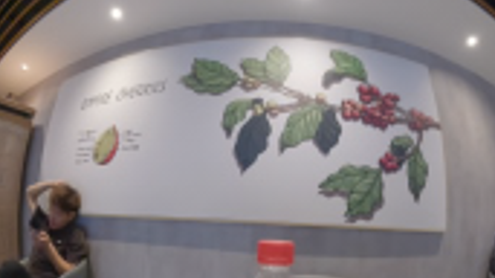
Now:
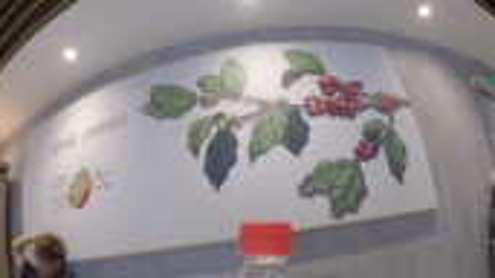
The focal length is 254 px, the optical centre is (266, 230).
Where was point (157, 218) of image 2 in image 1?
[180, 188]
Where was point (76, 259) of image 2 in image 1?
[91, 213]
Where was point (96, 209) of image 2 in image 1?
[120, 169]
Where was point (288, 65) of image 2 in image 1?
[331, 65]
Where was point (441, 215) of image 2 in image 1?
[447, 240]
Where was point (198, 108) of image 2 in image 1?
[237, 90]
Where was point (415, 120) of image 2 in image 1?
[442, 143]
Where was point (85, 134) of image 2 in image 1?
[120, 94]
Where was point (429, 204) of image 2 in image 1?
[439, 226]
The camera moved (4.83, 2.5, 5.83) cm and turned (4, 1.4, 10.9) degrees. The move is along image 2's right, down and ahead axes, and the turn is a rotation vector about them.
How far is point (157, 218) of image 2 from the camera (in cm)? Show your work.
Match in image 1: (180, 188)
Lens distortion: too large to triangulate
Depth ≈ 129.5 cm
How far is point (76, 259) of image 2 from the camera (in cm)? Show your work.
Match in image 1: (91, 213)
Lens distortion: too large to triangulate
Depth ≈ 130.2 cm
